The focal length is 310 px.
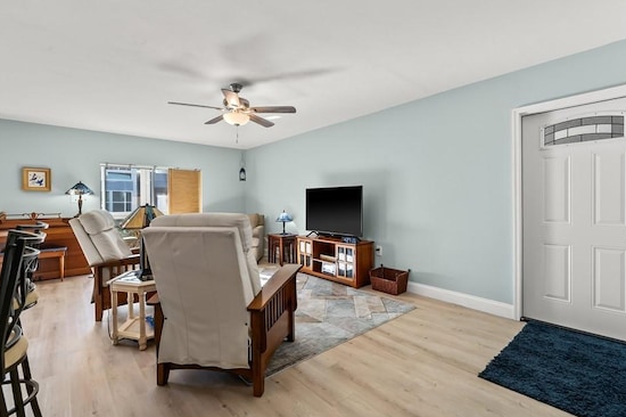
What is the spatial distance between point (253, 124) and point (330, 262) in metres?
2.59

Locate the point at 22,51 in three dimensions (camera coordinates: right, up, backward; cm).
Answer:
(-239, 129, -265)

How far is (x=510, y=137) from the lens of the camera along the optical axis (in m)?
2.97

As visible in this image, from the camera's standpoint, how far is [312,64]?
2851mm

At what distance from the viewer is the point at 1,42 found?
2.50m

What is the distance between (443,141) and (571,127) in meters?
1.20

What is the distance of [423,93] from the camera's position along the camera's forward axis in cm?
360

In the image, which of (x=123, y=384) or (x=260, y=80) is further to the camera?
(x=260, y=80)

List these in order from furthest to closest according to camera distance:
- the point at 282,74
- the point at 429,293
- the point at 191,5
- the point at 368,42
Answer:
1. the point at 429,293
2. the point at 282,74
3. the point at 368,42
4. the point at 191,5

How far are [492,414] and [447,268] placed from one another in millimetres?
1964

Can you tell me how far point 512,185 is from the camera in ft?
9.66

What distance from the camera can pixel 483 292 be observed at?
3219 millimetres

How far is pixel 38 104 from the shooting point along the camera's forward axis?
405 centimetres

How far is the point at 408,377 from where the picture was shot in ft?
6.87

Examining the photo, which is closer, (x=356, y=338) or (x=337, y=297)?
(x=356, y=338)

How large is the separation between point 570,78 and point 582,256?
161 cm

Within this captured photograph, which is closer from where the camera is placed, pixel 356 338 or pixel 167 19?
pixel 167 19

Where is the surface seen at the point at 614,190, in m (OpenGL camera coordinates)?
(2.54, 0.15, -2.44)

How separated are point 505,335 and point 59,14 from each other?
4.22m

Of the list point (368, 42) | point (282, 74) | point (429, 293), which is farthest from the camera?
point (429, 293)

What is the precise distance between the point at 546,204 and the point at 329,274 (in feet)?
9.35

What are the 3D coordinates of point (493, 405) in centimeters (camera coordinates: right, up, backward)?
(108, -118, -179)

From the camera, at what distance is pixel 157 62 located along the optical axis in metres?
2.82
